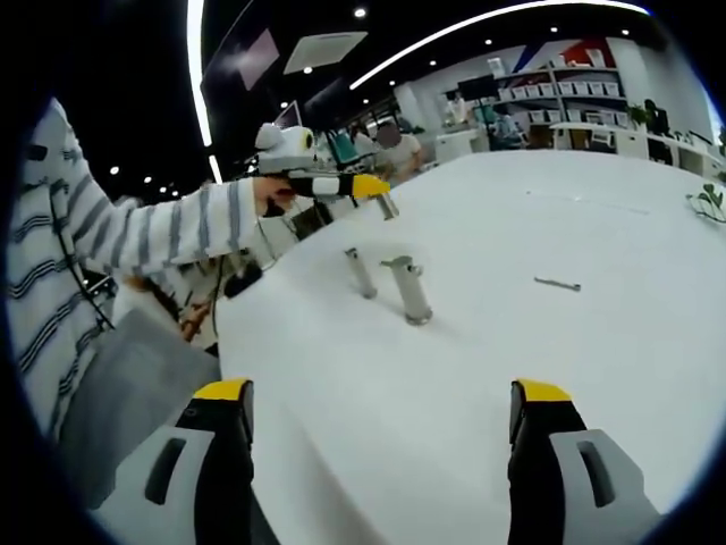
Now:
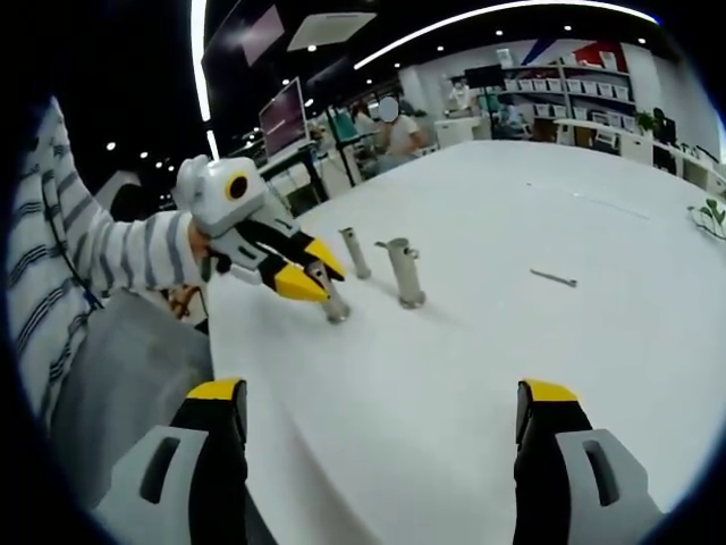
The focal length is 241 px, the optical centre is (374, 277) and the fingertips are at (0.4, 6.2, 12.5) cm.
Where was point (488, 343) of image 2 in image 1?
[492, 353]
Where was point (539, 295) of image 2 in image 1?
[542, 302]
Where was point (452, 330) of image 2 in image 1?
[456, 344]
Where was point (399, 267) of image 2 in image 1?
[404, 284]
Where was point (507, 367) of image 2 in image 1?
[510, 374]
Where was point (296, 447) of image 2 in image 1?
[306, 454]
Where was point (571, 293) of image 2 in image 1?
[574, 298]
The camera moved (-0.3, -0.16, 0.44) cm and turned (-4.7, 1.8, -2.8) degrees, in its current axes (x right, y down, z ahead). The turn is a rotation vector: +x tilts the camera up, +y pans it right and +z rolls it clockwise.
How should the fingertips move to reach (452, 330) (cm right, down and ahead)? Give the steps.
Same point in image 1: (456, 344)
Lens distortion: small
Without the rotation = (456, 344) rotated by (4.7, -1.8, 2.8) degrees = (443, 326)
Parallax in x = 443 − 452 = -9 px, too small to triangulate
Depth by eye ≈ 18.6 cm
Right of the camera ≈ 6.3 cm
Down from the camera ≈ 4.3 cm
Offset = (right, down, depth) − fingertips = (6.3, 4.3, 18.6) − (0.4, 6.2, 12.5) = (5.9, -1.9, 6.1) cm
Between the fingers? no
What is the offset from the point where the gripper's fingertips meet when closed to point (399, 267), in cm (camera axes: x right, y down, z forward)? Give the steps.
Same point in image 1: (404, 284)
Lens distortion: small
Without the rotation = (404, 284) rotated by (4.7, -1.8, 2.8) degrees = (396, 266)
Parallax in x = 396 − 399 = -3 px, too small to triangulate
Depth by eye ≈ 20.0 cm
Right of the camera = (x − centre x) × depth ÷ focal length = (399 − 374) × 20.0 ÷ 241 = 2.1 cm
Down from the camera = (y − centre y) × depth ÷ focal length = (267 − 277) × 20.0 ÷ 241 = -0.8 cm
Offset = (right, down, depth) − fingertips = (2.1, -0.8, 20.0) − (0.4, 6.2, 12.5) = (1.7, -7.0, 7.5) cm
Between the fingers? no
